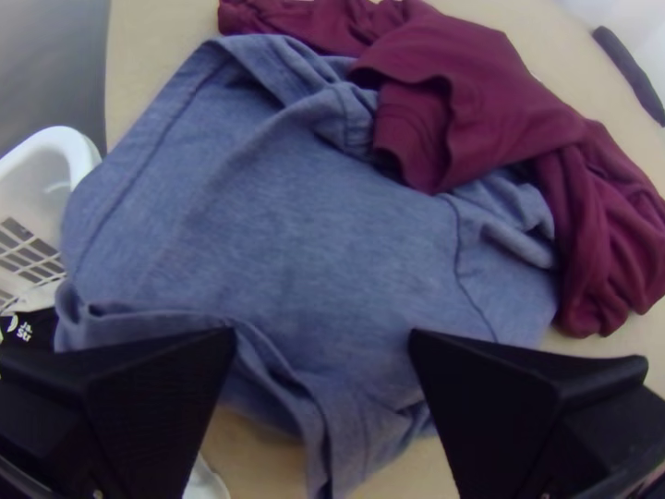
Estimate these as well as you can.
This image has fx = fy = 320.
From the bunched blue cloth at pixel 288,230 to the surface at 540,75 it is 367 mm.
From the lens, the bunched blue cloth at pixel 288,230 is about 123 mm away.
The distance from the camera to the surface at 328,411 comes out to 100 mm.
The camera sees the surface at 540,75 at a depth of 277 mm.
